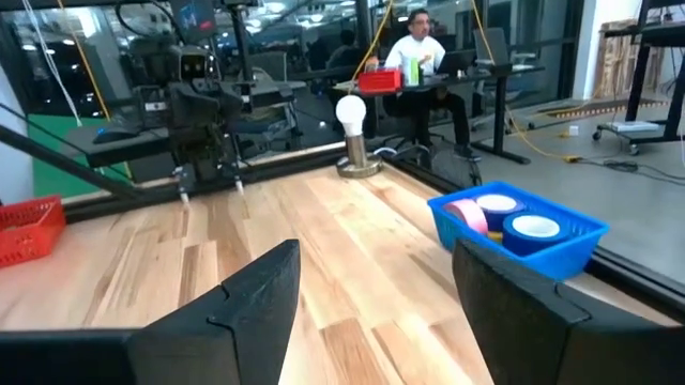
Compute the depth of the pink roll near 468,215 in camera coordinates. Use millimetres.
Roughly 380mm.
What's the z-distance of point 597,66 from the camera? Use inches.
Roughly 174.0in.
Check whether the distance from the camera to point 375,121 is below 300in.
Yes.
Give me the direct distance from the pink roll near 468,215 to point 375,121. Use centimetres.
Roughly 337.5cm.
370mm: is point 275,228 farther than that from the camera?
Yes.
